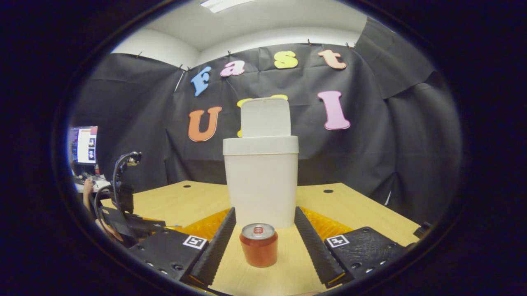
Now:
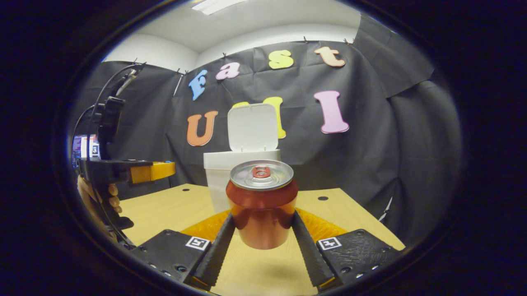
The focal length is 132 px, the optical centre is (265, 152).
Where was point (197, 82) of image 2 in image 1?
[200, 78]
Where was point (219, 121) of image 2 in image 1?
[223, 117]
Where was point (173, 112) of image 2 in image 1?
[174, 107]
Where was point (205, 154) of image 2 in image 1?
[226, 140]
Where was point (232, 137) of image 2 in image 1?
[244, 129]
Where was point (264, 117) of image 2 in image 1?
[278, 110]
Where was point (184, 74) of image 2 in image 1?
[186, 70]
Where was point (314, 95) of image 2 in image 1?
[318, 94]
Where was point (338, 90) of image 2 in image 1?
[340, 91]
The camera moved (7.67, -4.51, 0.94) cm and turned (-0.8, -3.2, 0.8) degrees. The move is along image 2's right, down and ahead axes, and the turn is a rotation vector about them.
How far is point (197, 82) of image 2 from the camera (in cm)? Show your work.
In image 1: (200, 78)
Lens distortion: too large to triangulate
Depth ~ 98.5 cm
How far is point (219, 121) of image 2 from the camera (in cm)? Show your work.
In image 1: (223, 117)
Lens distortion: too large to triangulate
Depth ~ 89.1 cm
